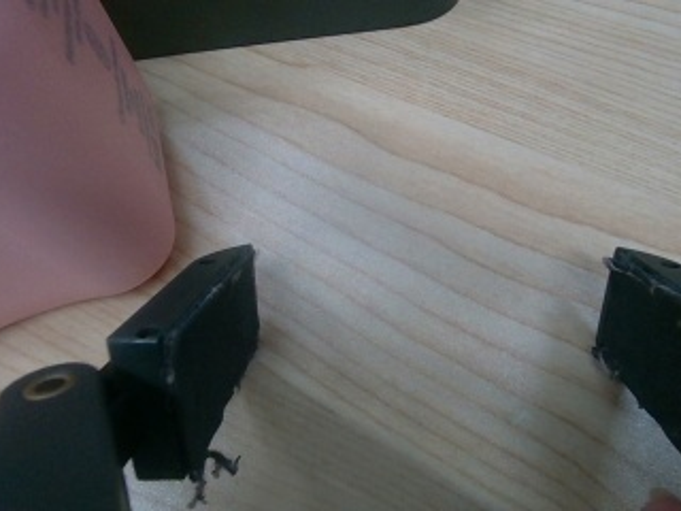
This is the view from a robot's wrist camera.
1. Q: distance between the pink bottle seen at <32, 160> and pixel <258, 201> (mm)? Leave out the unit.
54
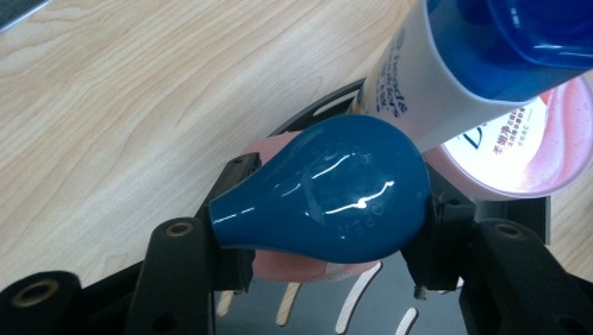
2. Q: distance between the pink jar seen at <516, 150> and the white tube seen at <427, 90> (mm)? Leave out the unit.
102
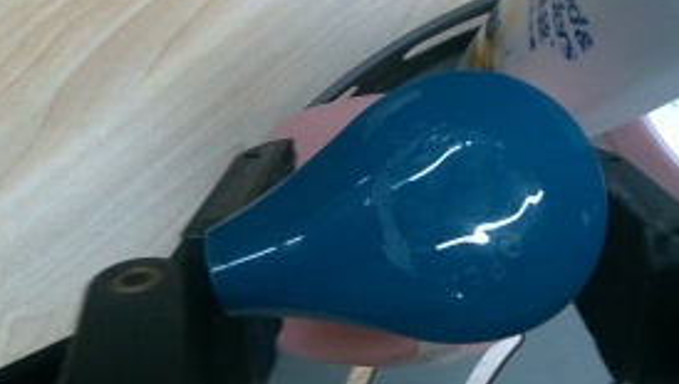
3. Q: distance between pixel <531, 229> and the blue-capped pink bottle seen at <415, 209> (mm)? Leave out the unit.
15
